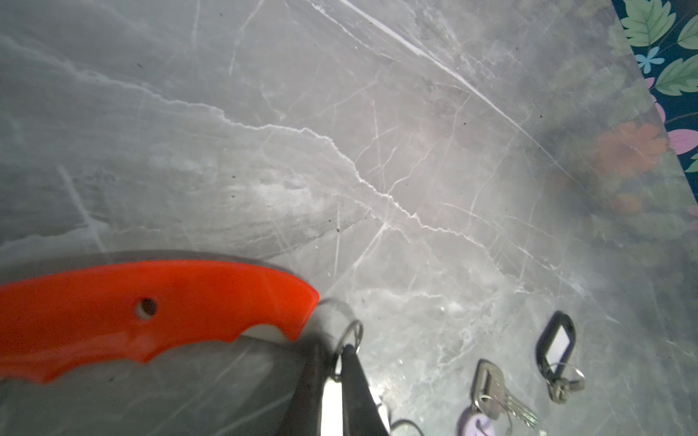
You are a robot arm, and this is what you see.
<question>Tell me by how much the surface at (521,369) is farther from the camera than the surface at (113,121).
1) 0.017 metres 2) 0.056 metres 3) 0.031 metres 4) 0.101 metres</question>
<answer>2</answer>
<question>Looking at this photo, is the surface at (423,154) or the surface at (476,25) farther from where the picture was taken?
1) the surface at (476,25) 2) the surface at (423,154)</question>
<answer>1</answer>
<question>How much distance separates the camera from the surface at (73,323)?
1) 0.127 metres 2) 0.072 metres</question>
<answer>2</answer>
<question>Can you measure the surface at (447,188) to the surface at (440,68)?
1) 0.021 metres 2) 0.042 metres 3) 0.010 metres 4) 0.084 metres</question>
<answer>4</answer>
